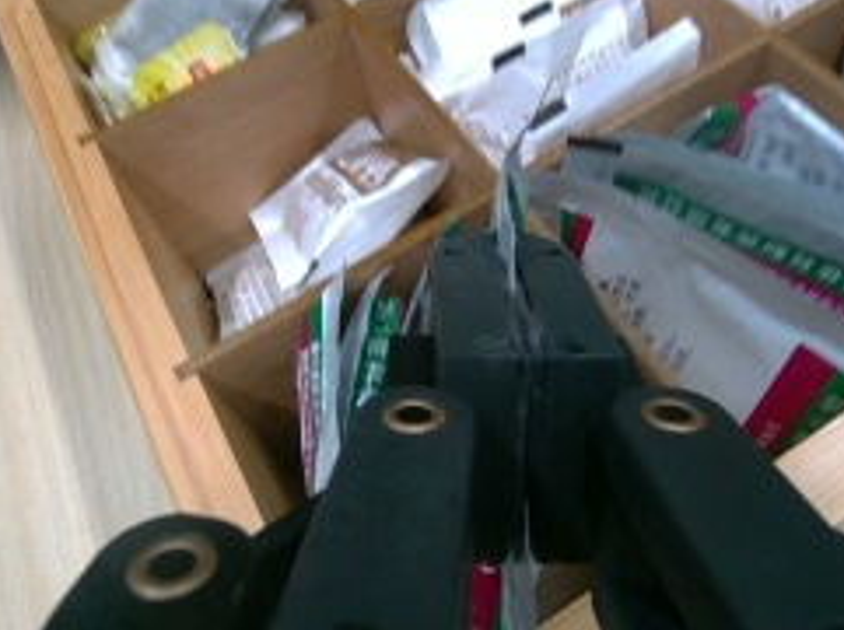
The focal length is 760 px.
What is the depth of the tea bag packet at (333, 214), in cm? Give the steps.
True size ≈ 4.3 cm
Endpoints: (275, 265), (407, 150)
Size in pixels = √((407 − 275)² + (265 − 150)²) = 175 px
Distance = focal length × true size / size in pixels = 760 × 4.3 / 175 = 18.7 cm
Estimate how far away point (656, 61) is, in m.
0.167
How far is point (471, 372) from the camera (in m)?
0.078
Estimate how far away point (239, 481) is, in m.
0.126
